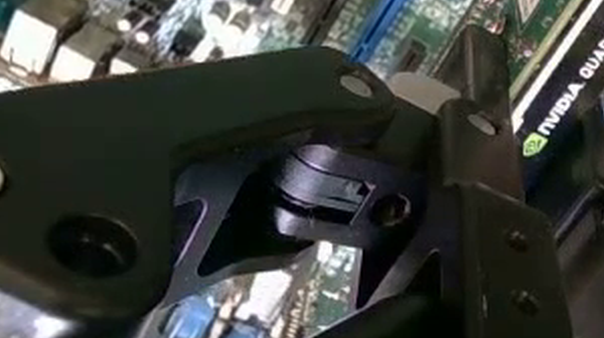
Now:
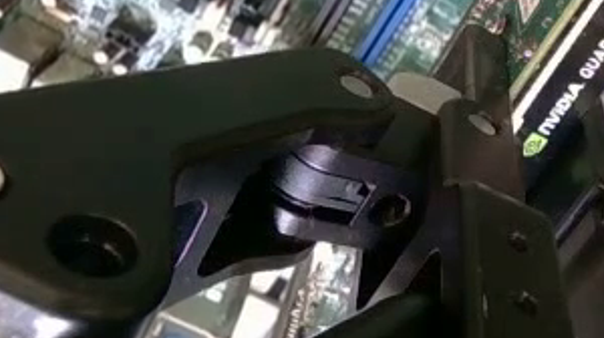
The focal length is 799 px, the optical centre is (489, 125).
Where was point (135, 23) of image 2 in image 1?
out of view
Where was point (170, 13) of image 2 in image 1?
out of view
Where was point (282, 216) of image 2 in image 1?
on the gripper
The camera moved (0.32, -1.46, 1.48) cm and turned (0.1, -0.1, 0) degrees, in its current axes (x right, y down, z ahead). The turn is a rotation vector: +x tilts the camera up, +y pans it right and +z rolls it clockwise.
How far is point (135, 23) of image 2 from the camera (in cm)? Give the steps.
In image 1: out of view, so can't triangulate
Depth by eye ≈ 32.2 cm
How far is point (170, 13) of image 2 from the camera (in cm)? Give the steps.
In image 1: out of view, so can't triangulate
Depth by eye ≈ 31.9 cm
